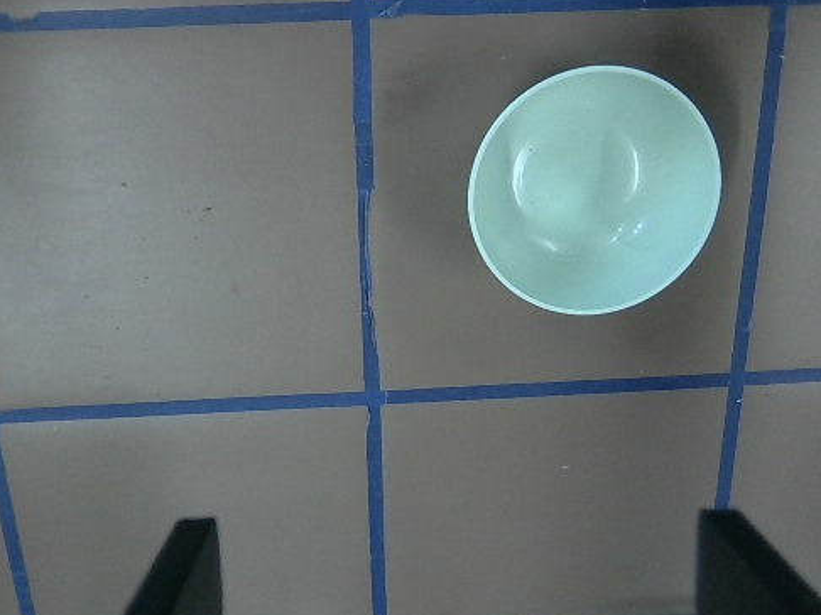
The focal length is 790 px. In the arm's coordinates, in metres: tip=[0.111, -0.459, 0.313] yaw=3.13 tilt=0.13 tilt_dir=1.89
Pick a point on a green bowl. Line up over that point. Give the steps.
Green bowl: pixel (597, 173)
Going straight down, the gripper lands at: (392, 218)
Gap right in the image ≈ 0.122 m
Gap up in the image ≈ 0.025 m
Image right, in the arm's axes = (cos(yaw), sin(yaw)) = (cos(3.13), sin(3.13)) = (-1.000, 0.012)
Image up, in the arm's axes = (-sin(yaw), cos(yaw)) = (-0.012, -1.000)
Move = gap right × image right + gap up × image up = 0.122 × (-1.000, 0.012) + 0.025 × (-0.012, -1.000) = (-0.122, -0.024) m
Goal = tip + move = (0.111, -0.459) + (-0.122, -0.024) = (-0.011, -0.483) m
Distance to move = √((-0.122)² + (-0.024)²) = 0.124 m
Lined up already (within 0.02 m)? 0.124 ≥ 0.02, so no
